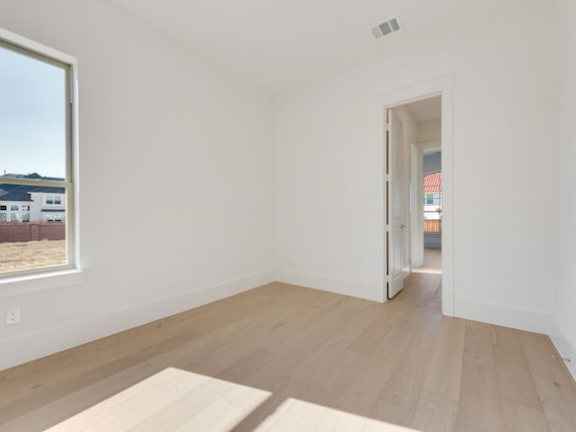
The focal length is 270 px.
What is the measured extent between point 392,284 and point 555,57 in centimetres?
281

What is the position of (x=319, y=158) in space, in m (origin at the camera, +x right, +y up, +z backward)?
(0.47, 0.86, -4.05)

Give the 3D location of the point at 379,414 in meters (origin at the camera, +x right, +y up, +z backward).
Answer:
(0.52, -1.13, -1.53)

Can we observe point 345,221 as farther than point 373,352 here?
Yes

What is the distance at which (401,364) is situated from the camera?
2.04 metres

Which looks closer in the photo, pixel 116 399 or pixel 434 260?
pixel 116 399

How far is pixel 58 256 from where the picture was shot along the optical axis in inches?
91.6

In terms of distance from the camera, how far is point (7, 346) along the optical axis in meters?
1.96

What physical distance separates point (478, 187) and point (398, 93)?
145 cm

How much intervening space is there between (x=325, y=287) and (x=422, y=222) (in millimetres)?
3165

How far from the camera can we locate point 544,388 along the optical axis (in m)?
1.76

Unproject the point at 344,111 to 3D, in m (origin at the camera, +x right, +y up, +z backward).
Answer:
(0.80, 1.48, -3.79)

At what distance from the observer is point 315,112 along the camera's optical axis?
4084mm

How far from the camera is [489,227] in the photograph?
9.13 feet

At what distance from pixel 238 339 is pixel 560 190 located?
10.1 ft

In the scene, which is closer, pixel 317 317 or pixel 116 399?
pixel 116 399

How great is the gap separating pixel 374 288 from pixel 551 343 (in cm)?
165

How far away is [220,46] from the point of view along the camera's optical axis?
10.6 feet

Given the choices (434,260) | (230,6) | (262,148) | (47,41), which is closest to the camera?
(47,41)

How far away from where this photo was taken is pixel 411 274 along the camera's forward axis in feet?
16.7

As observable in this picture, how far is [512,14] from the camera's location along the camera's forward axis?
2625mm

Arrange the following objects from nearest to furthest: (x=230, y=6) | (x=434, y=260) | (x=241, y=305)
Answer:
(x=230, y=6) → (x=241, y=305) → (x=434, y=260)

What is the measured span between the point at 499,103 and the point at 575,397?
251 centimetres
